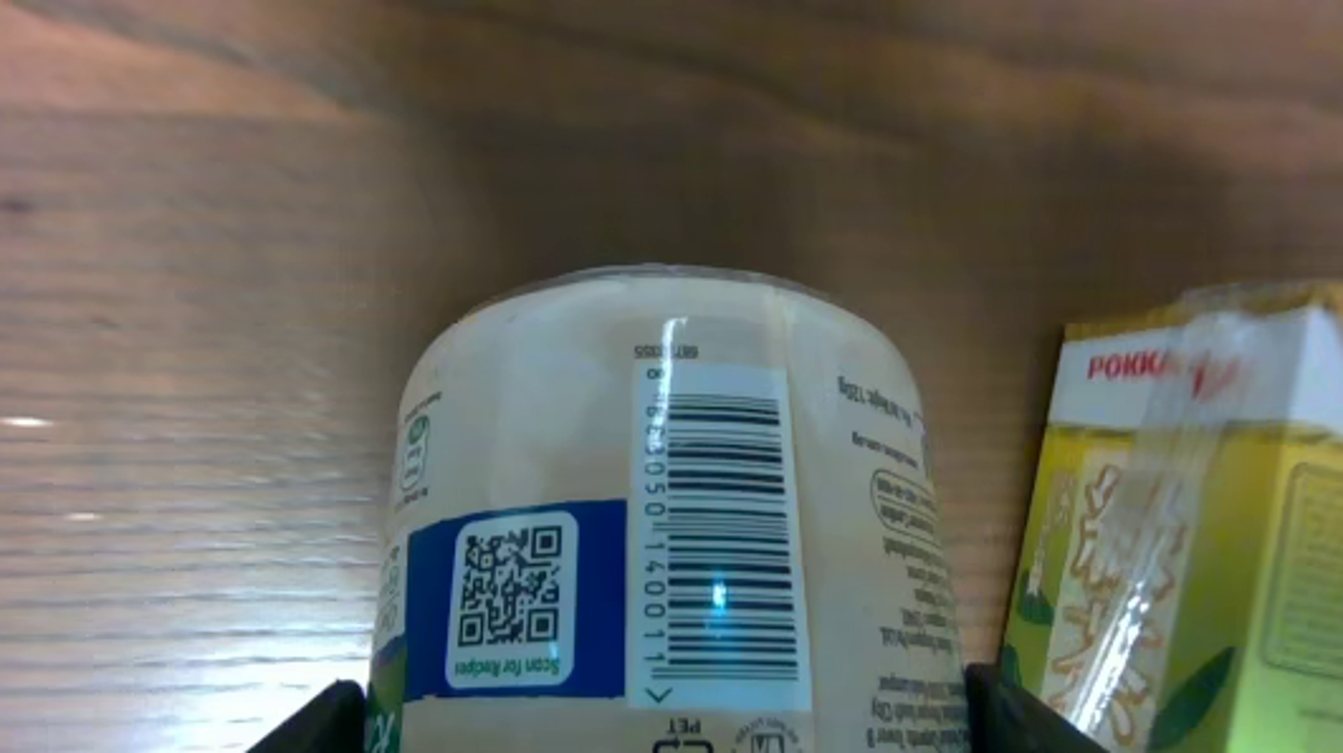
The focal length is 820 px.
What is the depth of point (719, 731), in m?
0.066
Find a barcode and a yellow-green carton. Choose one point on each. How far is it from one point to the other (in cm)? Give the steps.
Barcode: at (719, 610), depth ≈ 6.8 cm
Yellow-green carton: at (1275, 696), depth ≈ 11.3 cm
Gap across the image ≈ 8.4 cm
Depth gap = 11.3 - 6.8 = 4.5 cm
Distance = √(gap across the image² + depth gap²) = √(8.4² + 4.5²) = 9.5 cm
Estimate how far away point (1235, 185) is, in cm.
17.5
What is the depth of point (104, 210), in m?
0.136
